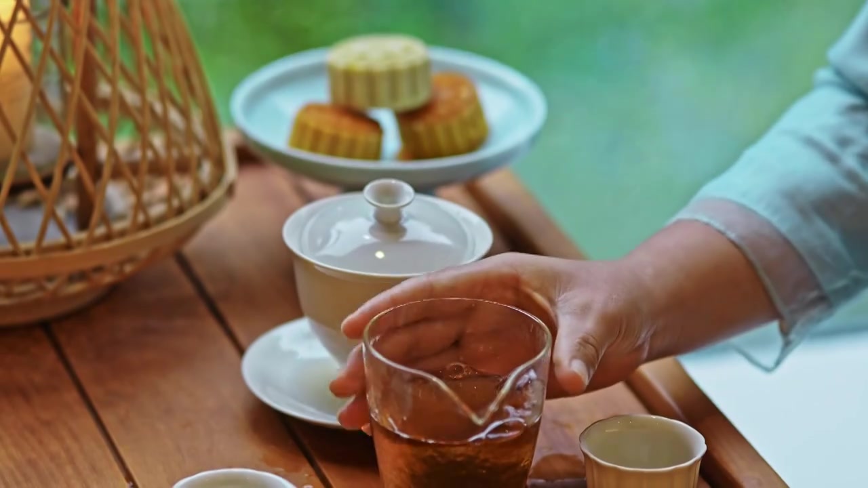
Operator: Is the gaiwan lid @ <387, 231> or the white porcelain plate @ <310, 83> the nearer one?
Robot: the gaiwan lid
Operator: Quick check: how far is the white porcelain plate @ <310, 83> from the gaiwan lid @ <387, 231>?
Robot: 33.8 centimetres
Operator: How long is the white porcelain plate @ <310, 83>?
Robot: 19.1 centimetres
